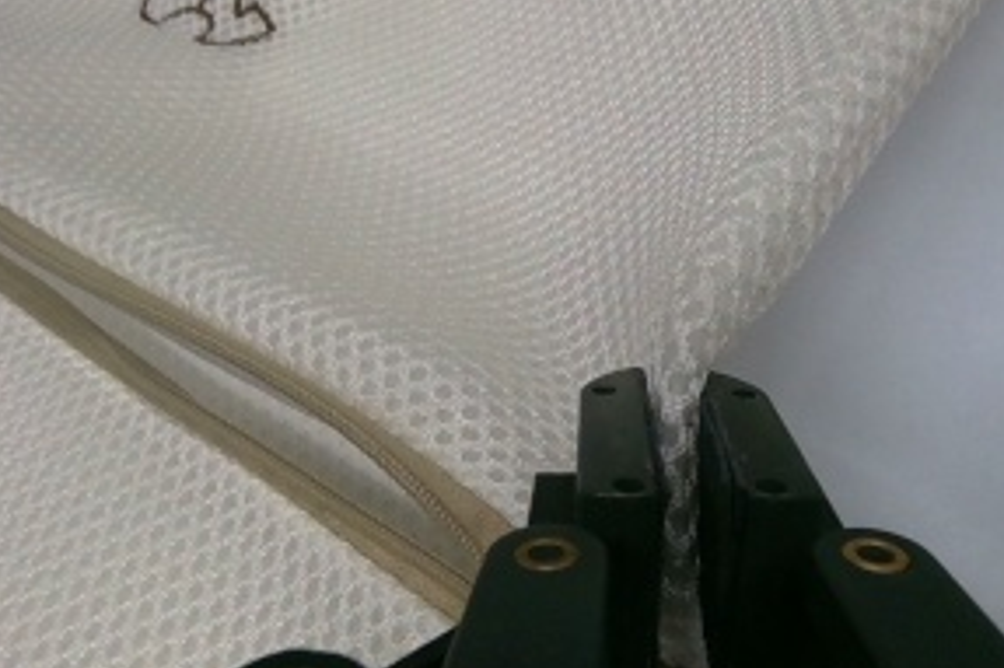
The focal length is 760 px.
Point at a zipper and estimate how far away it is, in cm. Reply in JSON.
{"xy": [26, 264], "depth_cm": 16.6}
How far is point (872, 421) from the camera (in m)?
0.14
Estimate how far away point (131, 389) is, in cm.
14.7
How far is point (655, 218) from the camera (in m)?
0.16
